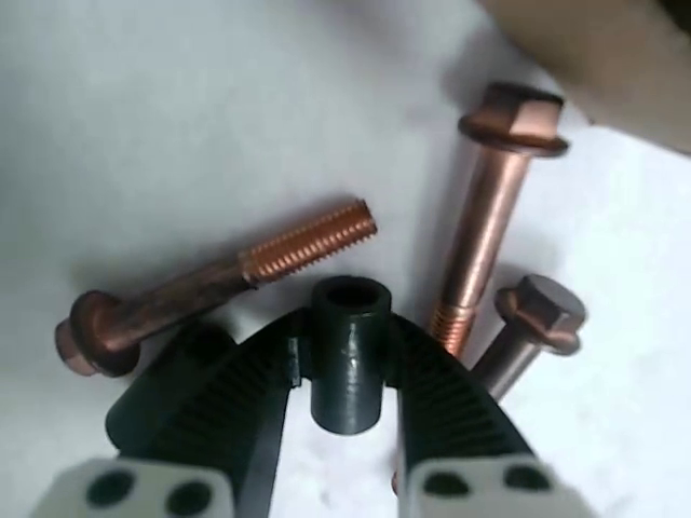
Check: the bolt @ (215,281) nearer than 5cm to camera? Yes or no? No
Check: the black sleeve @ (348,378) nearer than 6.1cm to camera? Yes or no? No
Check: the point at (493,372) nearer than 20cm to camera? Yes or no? Yes
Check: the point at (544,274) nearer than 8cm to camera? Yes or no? No
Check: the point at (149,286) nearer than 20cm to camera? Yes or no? Yes
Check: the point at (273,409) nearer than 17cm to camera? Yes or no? Yes
